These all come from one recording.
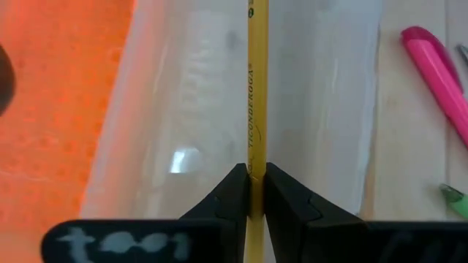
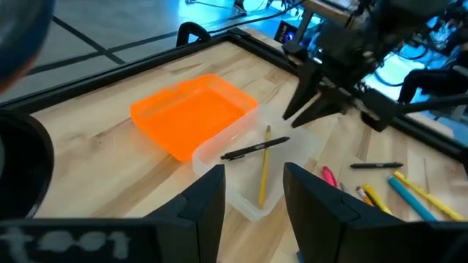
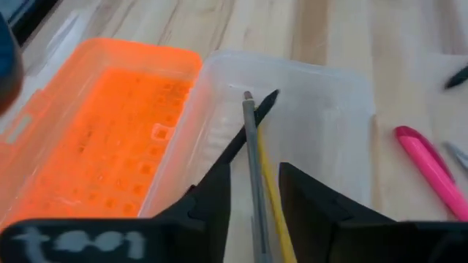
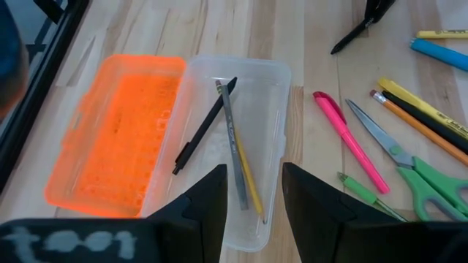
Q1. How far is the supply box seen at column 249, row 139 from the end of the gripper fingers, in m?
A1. 0.184 m.

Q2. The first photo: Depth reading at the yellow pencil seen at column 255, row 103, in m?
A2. The camera is 0.089 m from the yellow pencil seen at column 255, row 103.

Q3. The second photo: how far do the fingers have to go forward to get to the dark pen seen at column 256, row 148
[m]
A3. About 0.284 m along the axis.

